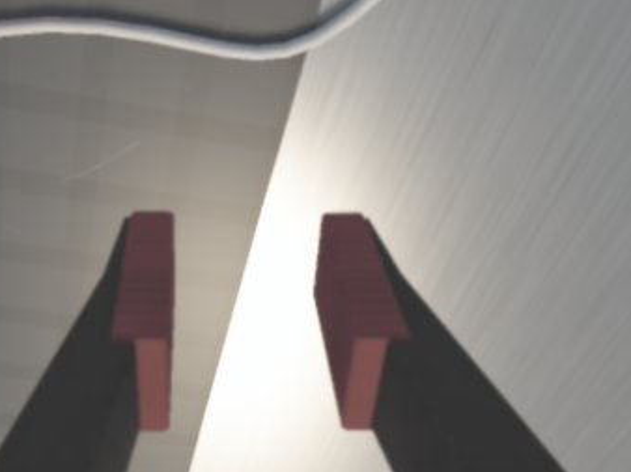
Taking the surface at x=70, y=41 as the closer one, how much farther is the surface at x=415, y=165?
50 mm
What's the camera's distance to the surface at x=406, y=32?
227 mm
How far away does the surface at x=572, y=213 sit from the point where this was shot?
283 mm
